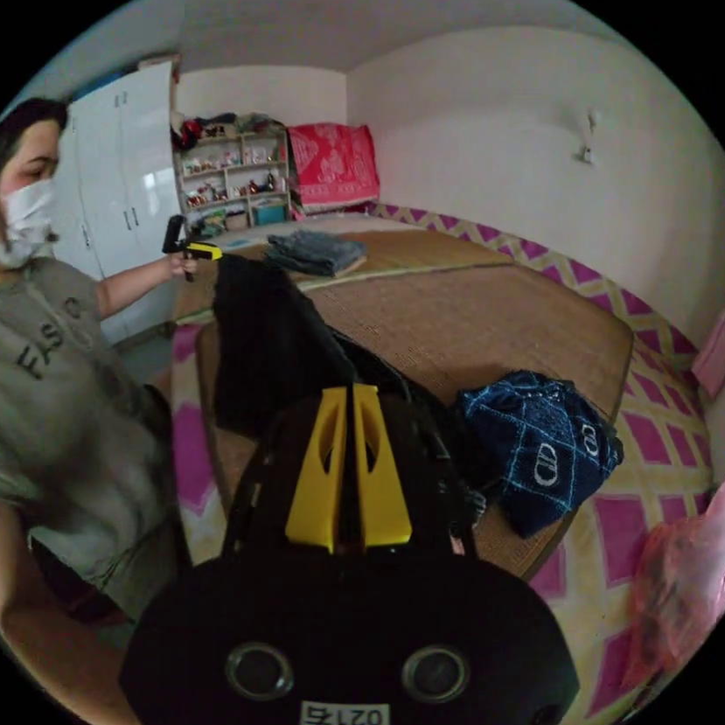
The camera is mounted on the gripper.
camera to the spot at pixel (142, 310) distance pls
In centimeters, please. 231 cm
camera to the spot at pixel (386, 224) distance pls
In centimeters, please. 249 cm
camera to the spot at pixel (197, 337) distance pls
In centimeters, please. 73 cm
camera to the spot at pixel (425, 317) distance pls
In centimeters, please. 84 cm
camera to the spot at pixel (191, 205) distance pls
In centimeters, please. 226 cm
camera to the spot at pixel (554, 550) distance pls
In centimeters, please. 26 cm
